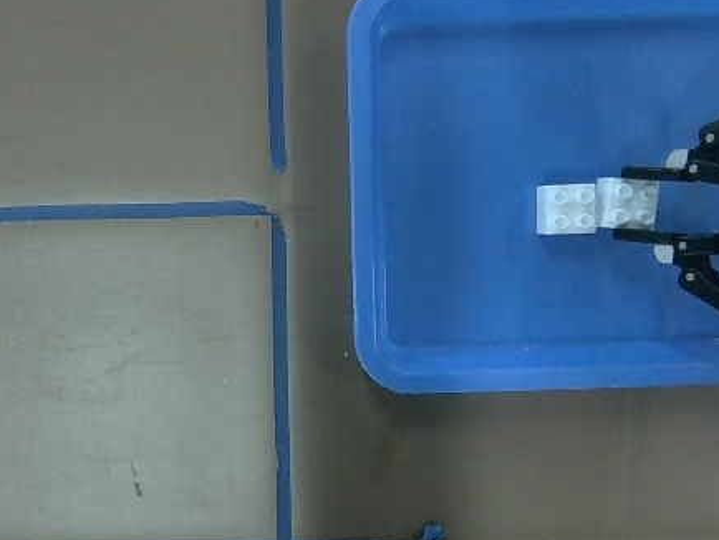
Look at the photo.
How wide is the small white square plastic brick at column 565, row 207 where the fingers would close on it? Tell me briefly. Somewhere near 3.7 cm.
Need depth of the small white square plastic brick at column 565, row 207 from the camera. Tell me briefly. 49.7 cm from the camera.
